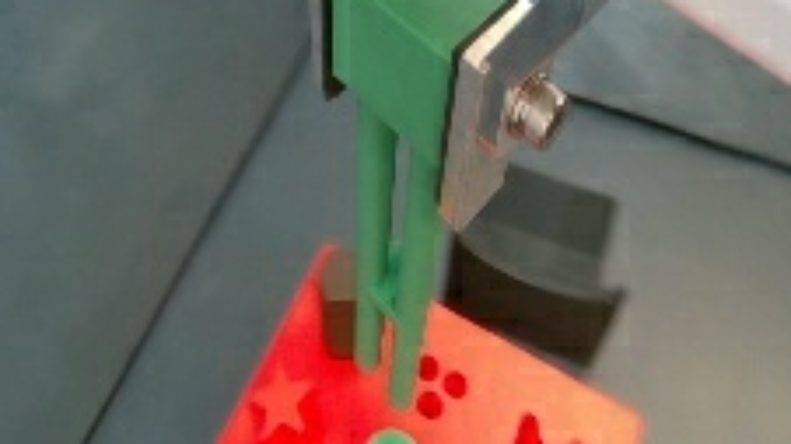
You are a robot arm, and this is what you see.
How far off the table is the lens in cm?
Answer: 37.0 cm
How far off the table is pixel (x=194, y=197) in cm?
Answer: 2.0 cm
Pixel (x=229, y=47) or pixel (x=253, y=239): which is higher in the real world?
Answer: Pixel (x=229, y=47)
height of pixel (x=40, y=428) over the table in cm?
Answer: 2.8 cm
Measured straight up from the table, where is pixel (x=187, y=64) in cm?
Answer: 6.5 cm
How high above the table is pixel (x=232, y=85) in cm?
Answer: 3.5 cm
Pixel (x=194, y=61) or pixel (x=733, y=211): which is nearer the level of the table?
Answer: Pixel (x=733, y=211)
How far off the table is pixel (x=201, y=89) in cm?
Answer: 5.1 cm
